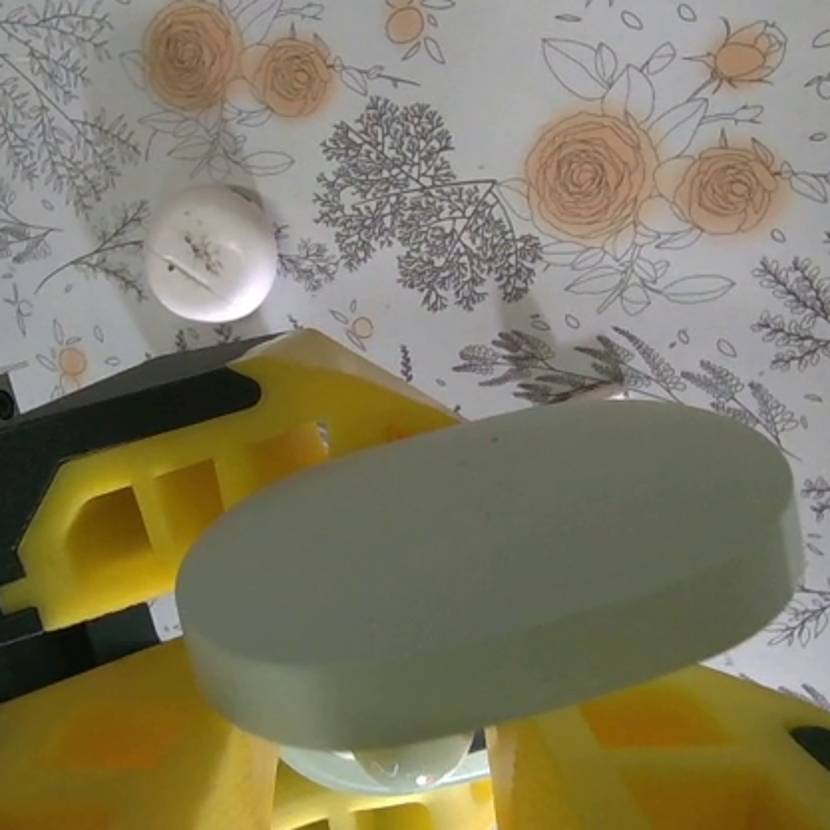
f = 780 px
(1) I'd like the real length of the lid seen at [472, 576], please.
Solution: About 0.052 meters.
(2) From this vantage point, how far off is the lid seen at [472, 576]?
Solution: About 0.061 meters.
